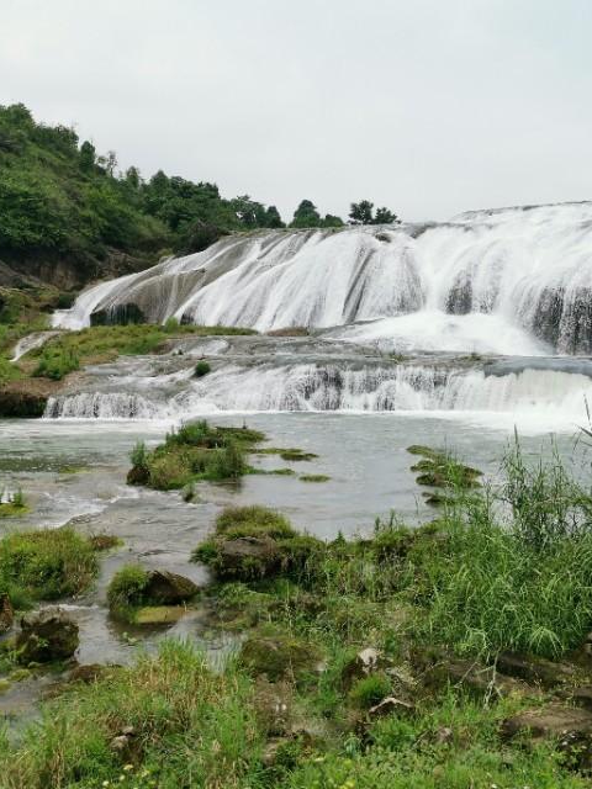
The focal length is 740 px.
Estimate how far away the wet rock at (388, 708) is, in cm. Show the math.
Opposite edges: (367, 712), (414, 704)
Actual span ≈ 26.4 cm
Apparent span = √((414 − 367)² + (712 − 704)²) = 48 px
Distance = focal length × actual span ÷ apparent span = 740 × 26.4 ÷ 48 = 407.0 cm
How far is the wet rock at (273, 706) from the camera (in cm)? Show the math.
Opposite edges: (270, 683), (274, 738)
Actual span ≈ 30.4 cm
Apparent span = √((274 − 270)² + (738 − 683)²) = 55 px
Distance = focal length × actual span ÷ apparent span = 740 × 30.4 ÷ 55 = 409.0 cm
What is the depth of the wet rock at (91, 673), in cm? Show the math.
Opposite edges: (67, 675), (109, 672)
Actual span ≈ 26.9 cm
Apparent span = √((109 − 67)² + (675 − 672)²) = 42 px
Distance = focal length × actual span ÷ apparent span = 740 × 26.9 ÷ 42 = 474.0 cm
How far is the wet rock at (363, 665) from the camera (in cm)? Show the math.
Opposite edges: (340, 683), (381, 652)
Actual span ≈ 31.8 cm
Apparent span = √((381 − 340)² + (683 − 652)²) = 51 px
Distance = focal length × actual span ÷ apparent span = 740 × 31.8 ÷ 51 = 461.4 cm
